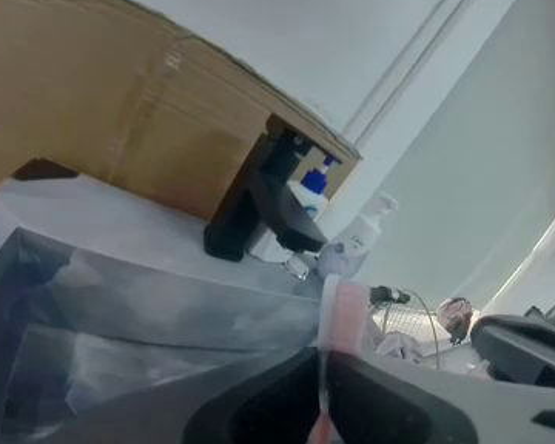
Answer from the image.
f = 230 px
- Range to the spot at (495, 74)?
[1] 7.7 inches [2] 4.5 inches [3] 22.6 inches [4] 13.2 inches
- 3
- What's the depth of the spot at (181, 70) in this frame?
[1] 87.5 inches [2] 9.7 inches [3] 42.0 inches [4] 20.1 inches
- 2
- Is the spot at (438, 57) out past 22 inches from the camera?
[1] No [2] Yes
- 1
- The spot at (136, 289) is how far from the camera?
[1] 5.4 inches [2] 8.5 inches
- 2
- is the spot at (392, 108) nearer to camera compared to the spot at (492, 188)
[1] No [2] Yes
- 2
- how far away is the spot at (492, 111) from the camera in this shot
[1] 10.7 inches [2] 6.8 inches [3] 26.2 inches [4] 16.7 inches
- 3
